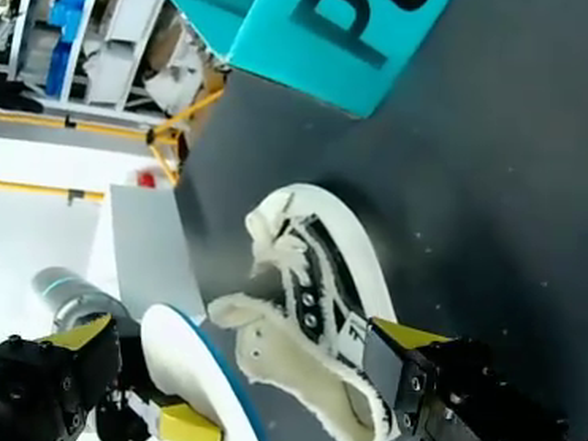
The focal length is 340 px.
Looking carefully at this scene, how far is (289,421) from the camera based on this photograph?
0.352 metres

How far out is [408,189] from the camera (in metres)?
0.272

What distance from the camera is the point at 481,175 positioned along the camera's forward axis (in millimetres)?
222

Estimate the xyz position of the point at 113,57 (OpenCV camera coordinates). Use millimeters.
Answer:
(-1105, -1028, 1696)

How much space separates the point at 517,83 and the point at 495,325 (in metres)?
0.175

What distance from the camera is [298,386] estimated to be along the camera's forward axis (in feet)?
0.857

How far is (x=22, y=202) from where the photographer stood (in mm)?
1550

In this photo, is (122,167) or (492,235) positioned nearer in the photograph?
(492,235)

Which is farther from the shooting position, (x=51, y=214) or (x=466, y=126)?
(x=51, y=214)

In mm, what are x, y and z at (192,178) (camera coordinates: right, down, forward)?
(-188, -78, 599)

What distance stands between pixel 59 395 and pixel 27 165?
238.6 cm

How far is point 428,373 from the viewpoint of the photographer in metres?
0.070

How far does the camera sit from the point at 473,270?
0.223 m

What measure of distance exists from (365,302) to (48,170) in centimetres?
233.8

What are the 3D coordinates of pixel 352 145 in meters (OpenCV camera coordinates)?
(0.059, -0.073, 0.321)

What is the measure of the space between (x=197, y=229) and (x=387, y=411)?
448 mm

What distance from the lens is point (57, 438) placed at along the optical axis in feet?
0.179

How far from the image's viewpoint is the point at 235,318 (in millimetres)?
247

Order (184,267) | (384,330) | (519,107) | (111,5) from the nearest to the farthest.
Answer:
(384,330)
(519,107)
(184,267)
(111,5)

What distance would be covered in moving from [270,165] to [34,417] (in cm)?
39.1

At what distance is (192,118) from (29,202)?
4.175 feet

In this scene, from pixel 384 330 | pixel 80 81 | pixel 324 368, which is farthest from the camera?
pixel 80 81

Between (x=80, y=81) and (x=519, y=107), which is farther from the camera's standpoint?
(x=80, y=81)
